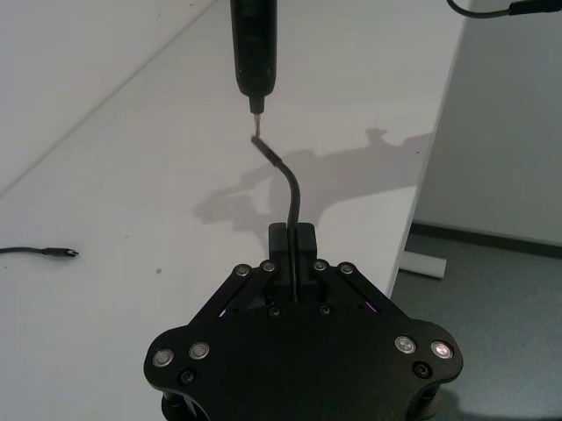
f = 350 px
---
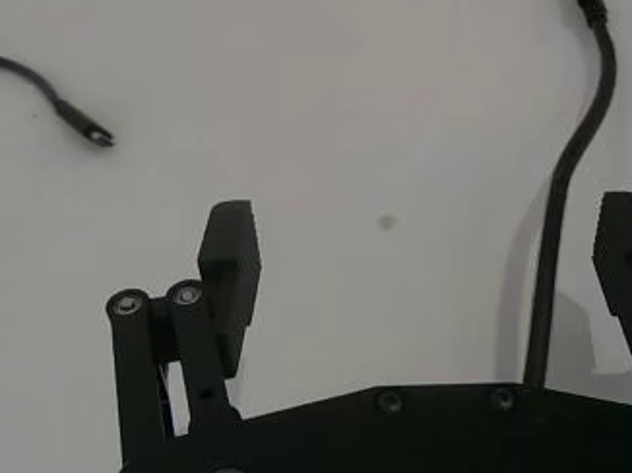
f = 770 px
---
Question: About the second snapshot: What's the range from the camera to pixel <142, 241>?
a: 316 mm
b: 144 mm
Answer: a

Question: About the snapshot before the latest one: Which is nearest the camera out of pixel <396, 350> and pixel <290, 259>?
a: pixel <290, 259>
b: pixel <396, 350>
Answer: b

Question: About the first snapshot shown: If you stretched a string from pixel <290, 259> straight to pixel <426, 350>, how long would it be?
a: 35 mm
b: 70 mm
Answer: b

